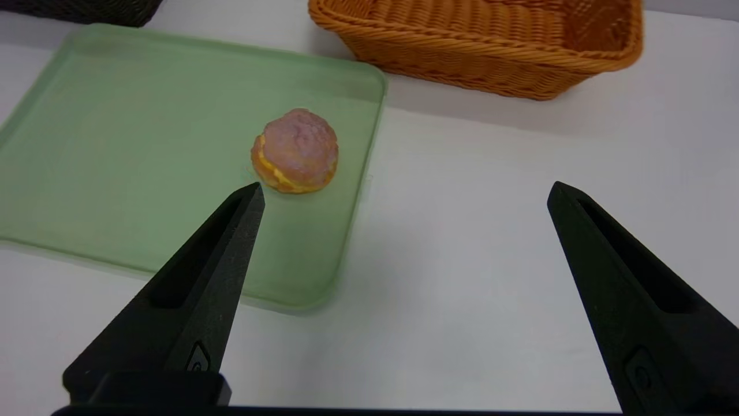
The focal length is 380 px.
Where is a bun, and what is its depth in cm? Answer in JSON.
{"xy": [295, 149], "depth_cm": 31.9}
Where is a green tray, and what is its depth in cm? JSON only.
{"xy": [115, 145], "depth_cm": 38.3}
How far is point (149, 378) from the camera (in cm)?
5.6
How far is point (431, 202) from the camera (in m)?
0.354
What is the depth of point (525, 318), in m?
0.310
